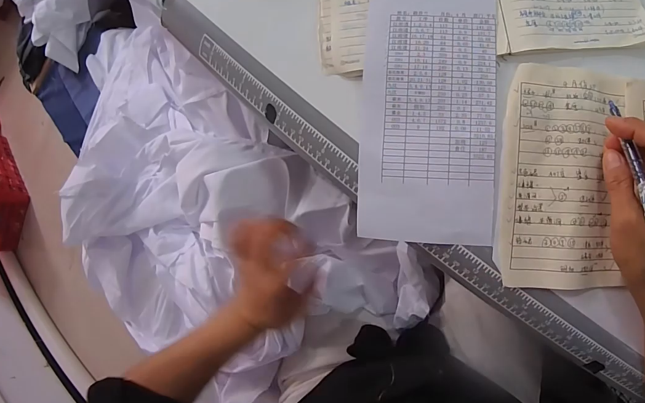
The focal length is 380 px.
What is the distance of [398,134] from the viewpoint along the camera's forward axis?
0.28m

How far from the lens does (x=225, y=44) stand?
0.32 meters

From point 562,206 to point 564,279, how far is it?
56 mm

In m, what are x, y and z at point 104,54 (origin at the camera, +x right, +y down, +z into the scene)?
(-0.521, -0.301, 0.725)

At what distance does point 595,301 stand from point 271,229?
0.952 ft

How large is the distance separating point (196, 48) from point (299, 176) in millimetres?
188

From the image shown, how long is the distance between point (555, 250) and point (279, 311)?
26.8cm

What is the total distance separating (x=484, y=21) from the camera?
0.820 ft

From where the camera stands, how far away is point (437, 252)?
0.926 ft

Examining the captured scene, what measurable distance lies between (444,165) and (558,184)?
3.47 inches

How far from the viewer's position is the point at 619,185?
18.9 centimetres

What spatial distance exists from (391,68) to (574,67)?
0.15m

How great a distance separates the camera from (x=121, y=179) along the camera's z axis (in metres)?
0.53

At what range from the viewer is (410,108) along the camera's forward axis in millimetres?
273

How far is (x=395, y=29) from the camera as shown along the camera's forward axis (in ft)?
0.88

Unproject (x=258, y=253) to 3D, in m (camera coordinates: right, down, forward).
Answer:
(-0.062, 0.050, 0.361)

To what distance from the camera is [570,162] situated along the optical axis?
0.23 m

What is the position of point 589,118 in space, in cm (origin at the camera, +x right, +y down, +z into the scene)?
(19.7, -5.8, 22.7)
